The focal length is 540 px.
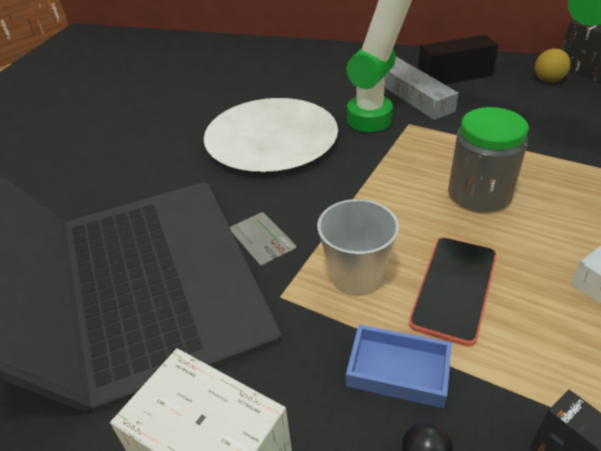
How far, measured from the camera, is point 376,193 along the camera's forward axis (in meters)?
0.759

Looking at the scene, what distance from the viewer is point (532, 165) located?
789 millimetres

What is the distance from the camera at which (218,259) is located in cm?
66.2

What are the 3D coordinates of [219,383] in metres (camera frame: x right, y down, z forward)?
(-0.053, 0.103, 0.351)

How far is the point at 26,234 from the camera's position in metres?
0.621

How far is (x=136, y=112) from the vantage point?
967 millimetres

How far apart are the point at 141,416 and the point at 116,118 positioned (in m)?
0.727

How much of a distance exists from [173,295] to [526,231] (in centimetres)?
44.4

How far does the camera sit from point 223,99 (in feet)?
3.229

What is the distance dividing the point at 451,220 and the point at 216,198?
1.067 ft

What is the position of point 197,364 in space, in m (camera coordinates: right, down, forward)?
(-0.070, 0.094, 0.363)

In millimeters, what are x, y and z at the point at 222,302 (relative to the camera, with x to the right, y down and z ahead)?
(-89, 88, 610)

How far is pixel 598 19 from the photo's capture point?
0.607m

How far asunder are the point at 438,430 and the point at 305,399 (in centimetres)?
13.3

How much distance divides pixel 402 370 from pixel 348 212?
0.616 ft

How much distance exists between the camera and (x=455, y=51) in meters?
0.944

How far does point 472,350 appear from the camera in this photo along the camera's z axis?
56.0cm
